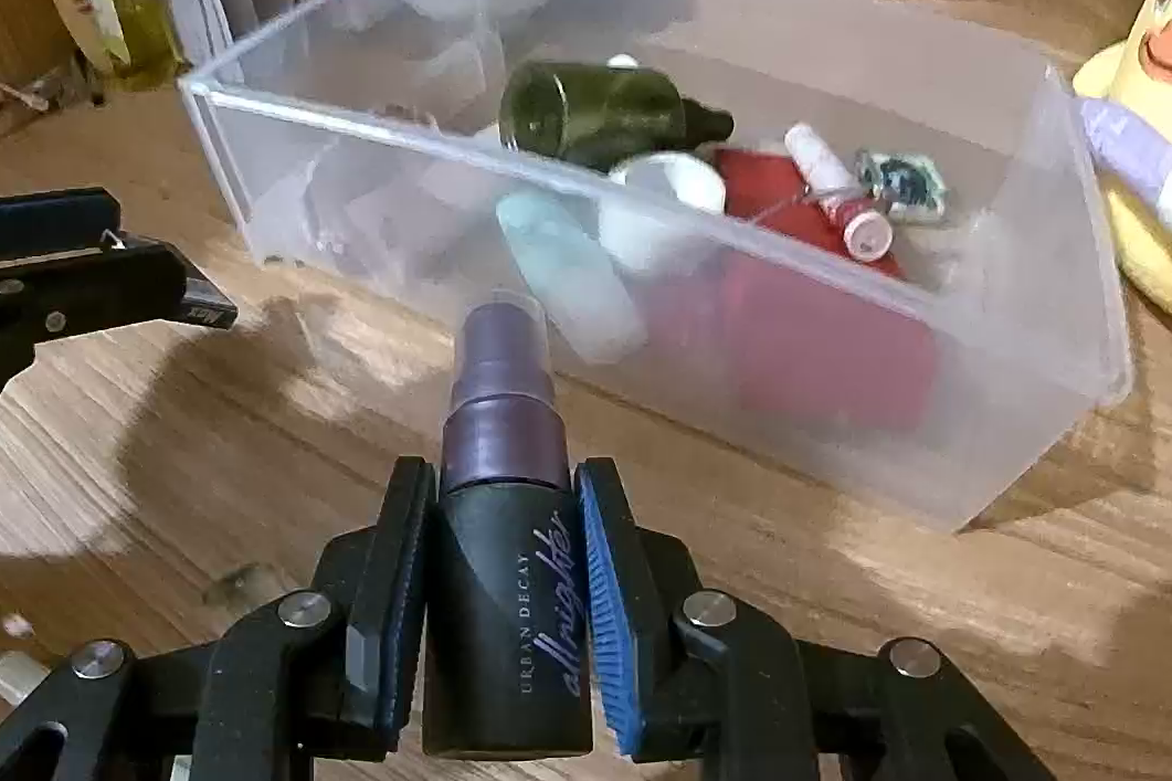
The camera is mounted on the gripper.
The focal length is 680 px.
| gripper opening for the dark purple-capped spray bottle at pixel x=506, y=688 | 0.023 m |
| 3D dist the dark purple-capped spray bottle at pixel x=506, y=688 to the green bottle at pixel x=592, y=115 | 0.171 m |
